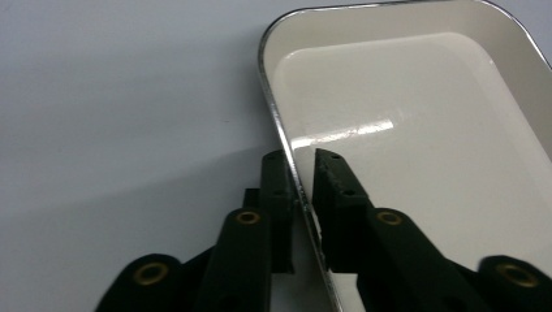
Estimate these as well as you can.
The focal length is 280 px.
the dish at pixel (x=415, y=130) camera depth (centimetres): 12.9
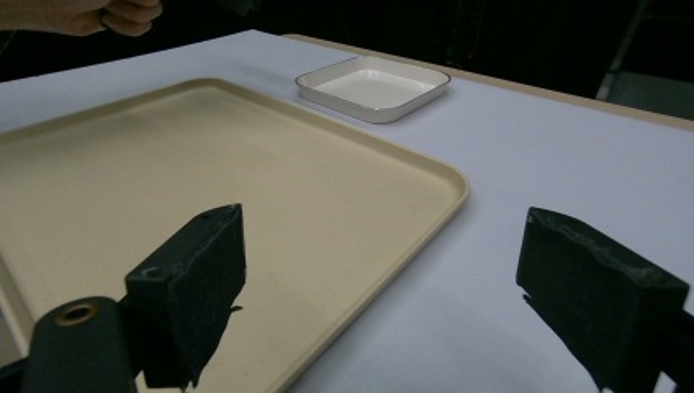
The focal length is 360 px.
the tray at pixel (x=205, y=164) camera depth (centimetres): 31.6
